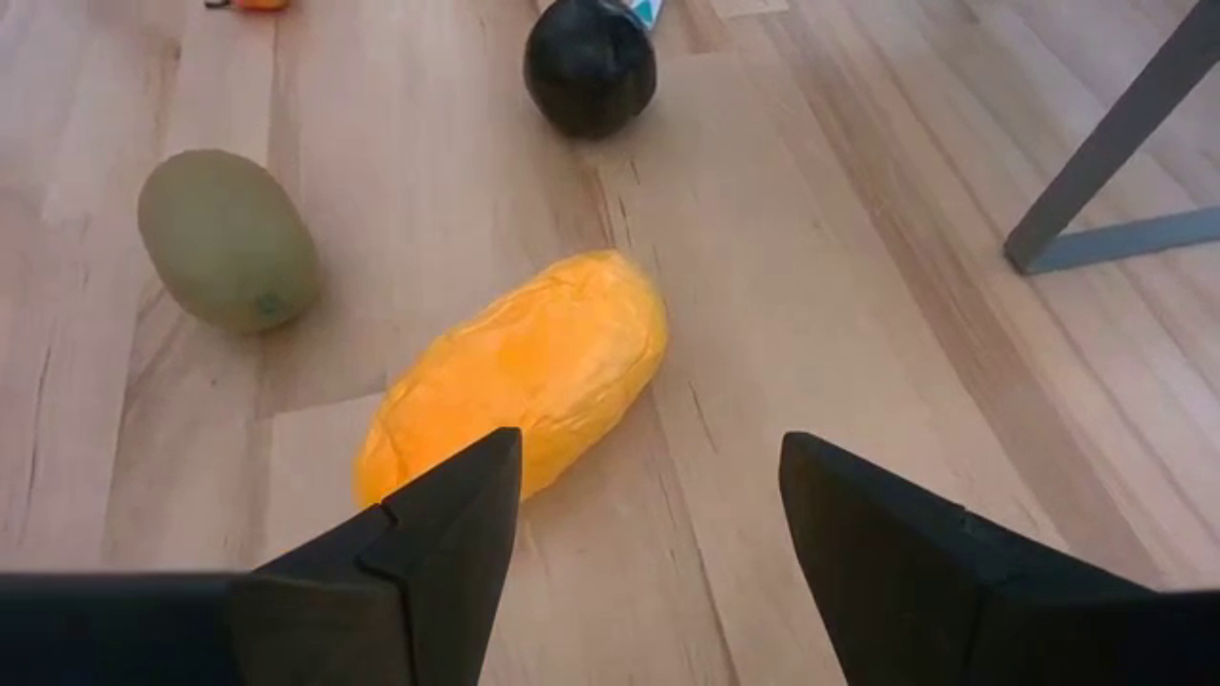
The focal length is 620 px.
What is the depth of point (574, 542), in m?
0.195
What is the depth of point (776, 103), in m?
0.296
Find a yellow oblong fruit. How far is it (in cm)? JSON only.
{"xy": [544, 368], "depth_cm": 17.2}
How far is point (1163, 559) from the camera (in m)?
0.193
